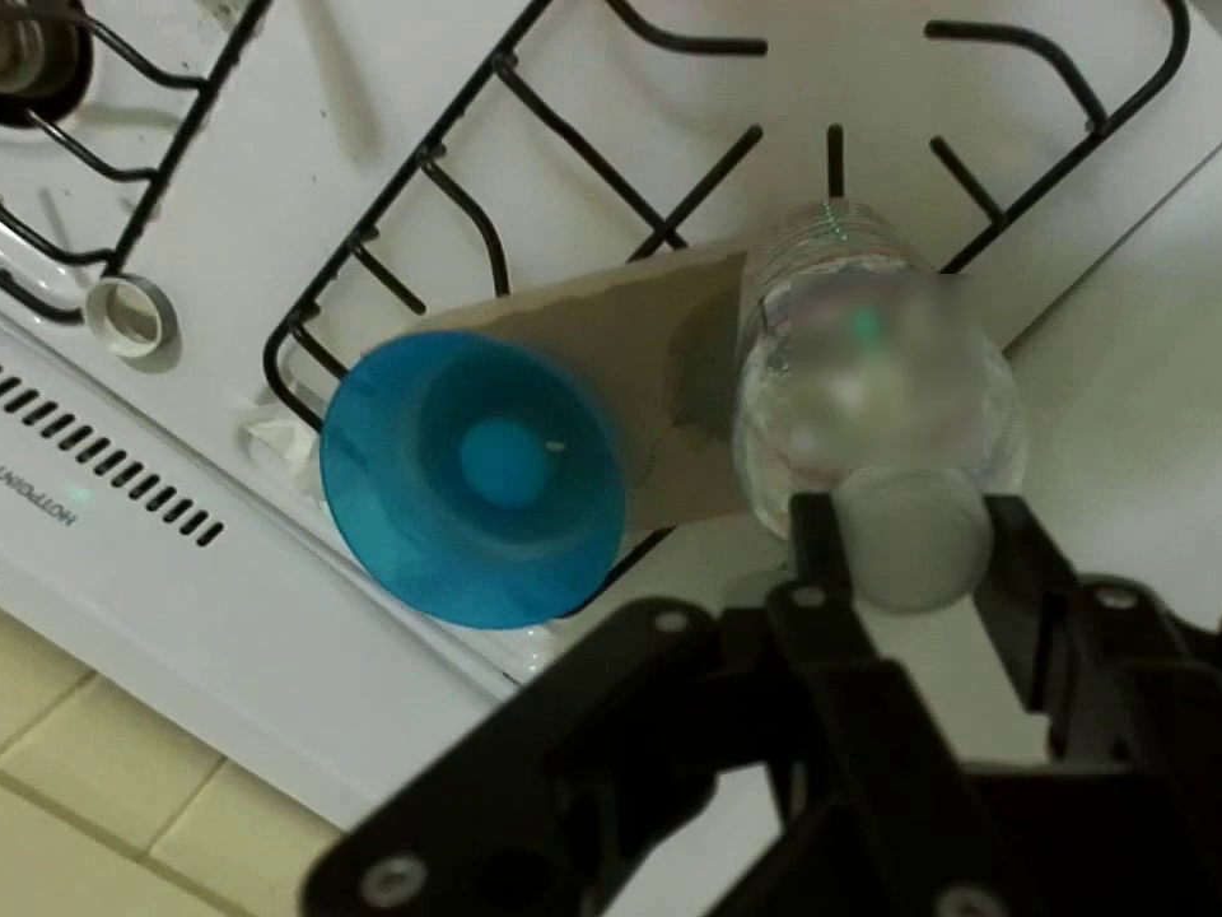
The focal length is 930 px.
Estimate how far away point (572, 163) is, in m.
0.47
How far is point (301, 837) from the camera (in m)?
0.53
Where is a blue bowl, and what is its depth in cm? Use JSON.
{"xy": [469, 454], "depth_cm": 39.8}
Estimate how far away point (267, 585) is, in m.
0.55
